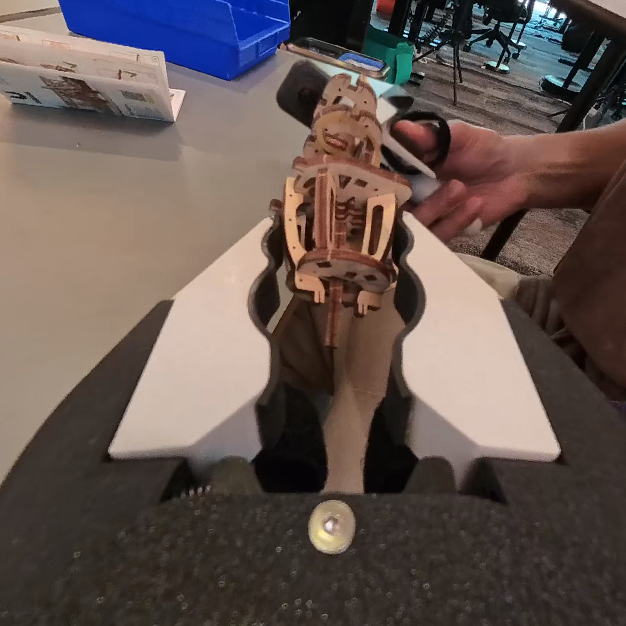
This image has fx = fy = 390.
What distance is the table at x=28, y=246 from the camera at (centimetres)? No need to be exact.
29 cm.

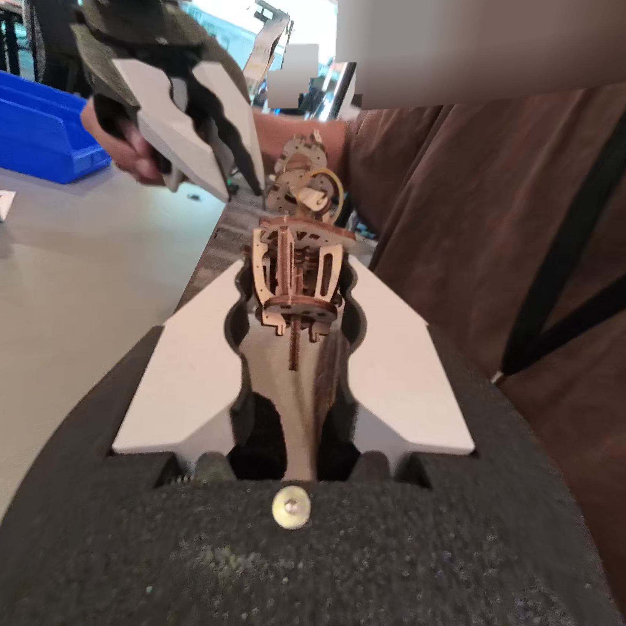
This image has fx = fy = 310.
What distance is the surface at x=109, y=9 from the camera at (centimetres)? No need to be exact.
17 cm.

